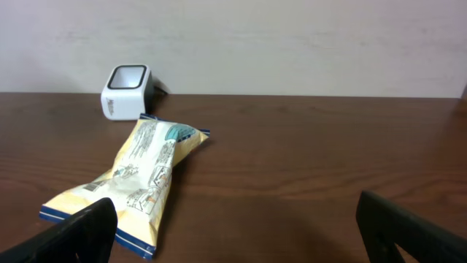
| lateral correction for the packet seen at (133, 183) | left |
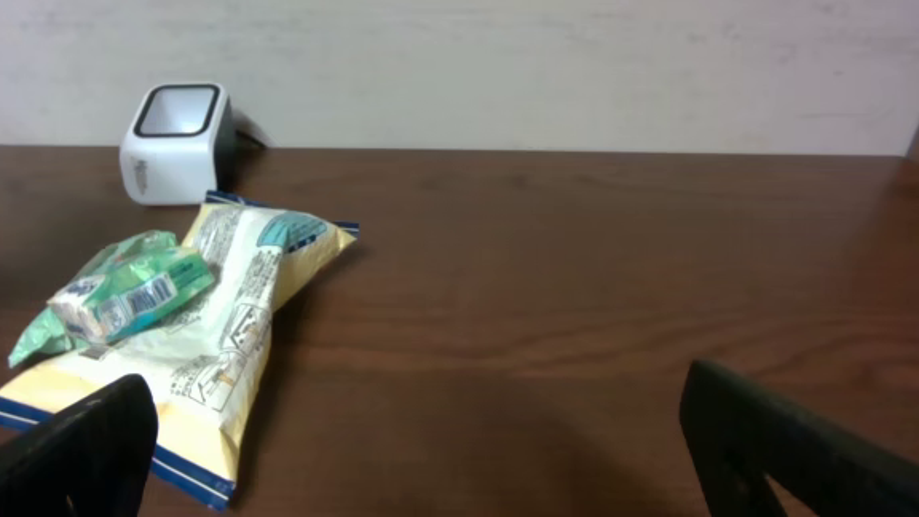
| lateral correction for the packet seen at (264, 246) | left |
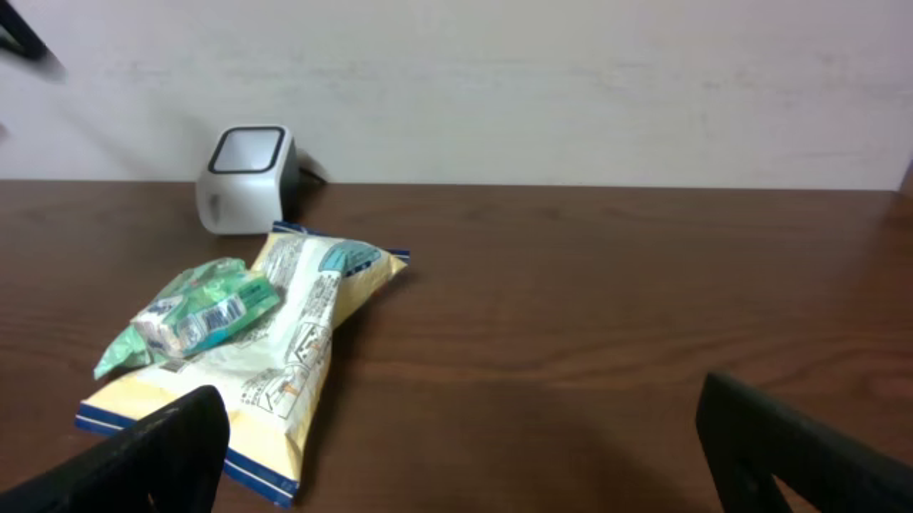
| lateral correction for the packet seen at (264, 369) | left |
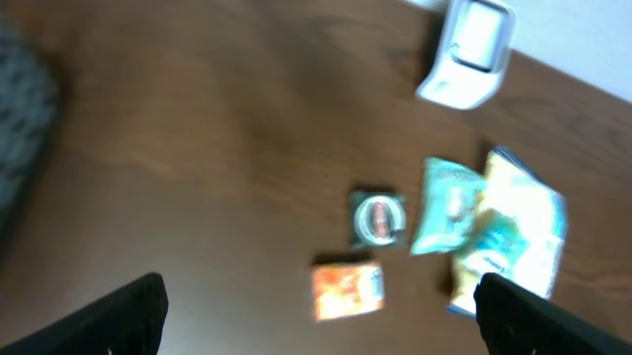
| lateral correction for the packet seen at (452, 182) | right |
